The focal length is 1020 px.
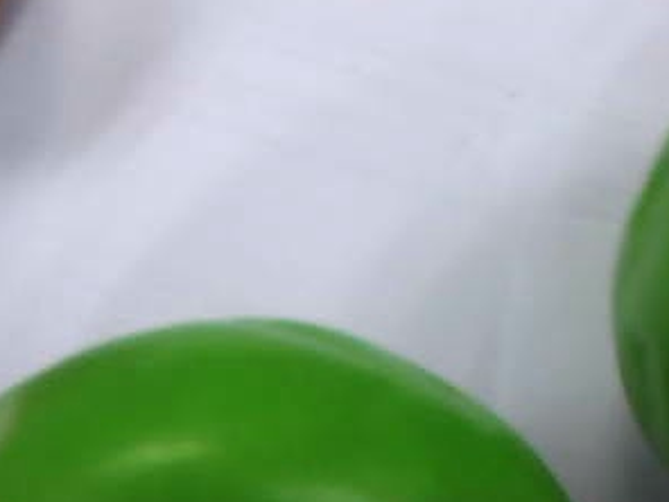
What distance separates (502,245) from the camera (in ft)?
0.577

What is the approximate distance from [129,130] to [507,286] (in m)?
0.075

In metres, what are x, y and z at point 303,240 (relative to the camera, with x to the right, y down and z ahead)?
(-0.005, -0.002, 0.181)

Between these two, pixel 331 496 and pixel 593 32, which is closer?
pixel 331 496

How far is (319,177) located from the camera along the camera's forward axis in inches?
7.22

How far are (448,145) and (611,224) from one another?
31mm

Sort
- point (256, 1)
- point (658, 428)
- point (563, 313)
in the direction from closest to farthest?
point (658, 428)
point (563, 313)
point (256, 1)

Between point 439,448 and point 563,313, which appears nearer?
point 439,448

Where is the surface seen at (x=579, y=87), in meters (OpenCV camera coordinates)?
(0.043, -0.029, 0.181)

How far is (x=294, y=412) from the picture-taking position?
89mm

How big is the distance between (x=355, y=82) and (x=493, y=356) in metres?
0.055

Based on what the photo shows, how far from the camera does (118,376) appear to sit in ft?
0.301

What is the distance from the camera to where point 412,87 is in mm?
185

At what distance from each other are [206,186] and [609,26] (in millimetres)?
78

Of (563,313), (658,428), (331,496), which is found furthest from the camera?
(563,313)

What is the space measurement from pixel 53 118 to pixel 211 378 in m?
0.117

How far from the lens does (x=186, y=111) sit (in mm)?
190

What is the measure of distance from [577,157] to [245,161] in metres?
0.059

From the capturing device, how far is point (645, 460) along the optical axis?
164 mm

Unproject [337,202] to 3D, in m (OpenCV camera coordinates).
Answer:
(0.001, -0.009, 0.182)

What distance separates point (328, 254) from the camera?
180 mm

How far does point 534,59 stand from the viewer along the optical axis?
7.21 inches
